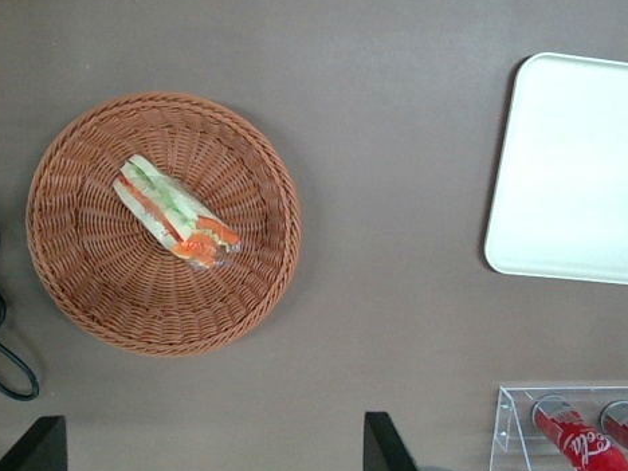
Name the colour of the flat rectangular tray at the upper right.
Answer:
White
What's the distance to the spot at x=431, y=176 from the camera position, in centimeters?
Answer:
I'd estimate 63.0 cm.
When you look at this photo, can you tell me which of the two, the spot at x=434, y=427 or the spot at x=93, y=136, is positioned farther away from the camera that took it?
Answer:
Looks like the spot at x=434, y=427.
Tell which is farther away: the sandwich at x=176, y=211 or the basket at x=85, y=277.
Answer:
The basket sits farther back.
Can you tell how far the spot at x=285, y=346 is from the camera, in centimeters?
Answer:
Around 65.8 cm.
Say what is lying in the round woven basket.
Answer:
A wrapped sandwich
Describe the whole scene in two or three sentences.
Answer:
A round woven basket holding a wrapped sandwich sits on a plain grey surface, with a white rectangular tray partly in view at the right. A clear container with red cans is in the bottom right corner, and a dark cable is at the left edge. Two black gripper fingers show along the bottom.
